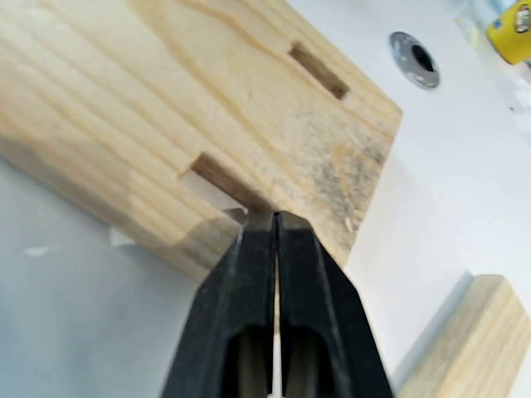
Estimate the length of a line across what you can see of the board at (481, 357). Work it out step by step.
Actual size ~ 5.3 cm
Endpoints: (441, 331), (515, 379)
Size in the image = sqrt((515 - 441)**2 + (379 - 331)**2) = 88 px
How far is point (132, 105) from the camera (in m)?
0.089
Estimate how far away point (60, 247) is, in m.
0.083
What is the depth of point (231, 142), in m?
0.100
